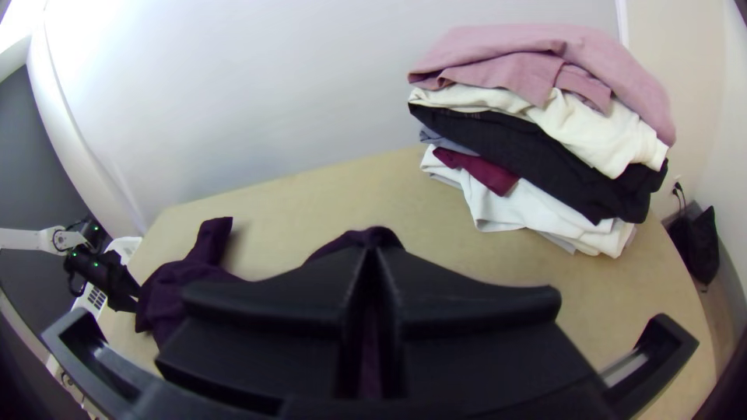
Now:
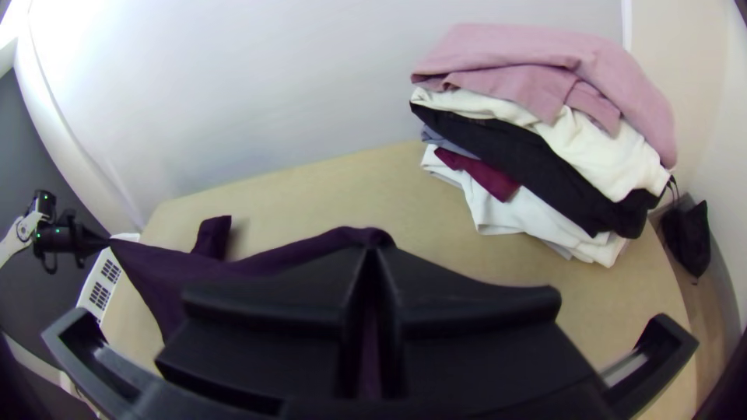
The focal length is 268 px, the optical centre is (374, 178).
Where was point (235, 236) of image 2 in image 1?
[235, 238]
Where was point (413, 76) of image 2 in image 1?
[410, 76]
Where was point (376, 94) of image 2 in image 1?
[378, 102]
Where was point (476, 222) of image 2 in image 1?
[475, 218]
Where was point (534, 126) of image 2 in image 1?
[526, 112]
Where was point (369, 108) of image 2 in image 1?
[372, 116]
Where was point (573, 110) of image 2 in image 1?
[564, 91]
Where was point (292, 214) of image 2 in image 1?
[293, 216]
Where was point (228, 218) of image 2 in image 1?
[229, 220]
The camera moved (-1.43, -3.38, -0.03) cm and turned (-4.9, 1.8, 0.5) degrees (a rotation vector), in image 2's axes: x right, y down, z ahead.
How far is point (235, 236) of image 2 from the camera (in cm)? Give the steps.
Same point in image 1: (235, 238)
Lens distortion: too large to triangulate
Estimated depth ~ 46.7 cm
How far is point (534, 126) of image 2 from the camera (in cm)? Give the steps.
Same point in image 1: (526, 112)
Lens distortion: too large to triangulate
Estimated depth ~ 22.5 cm
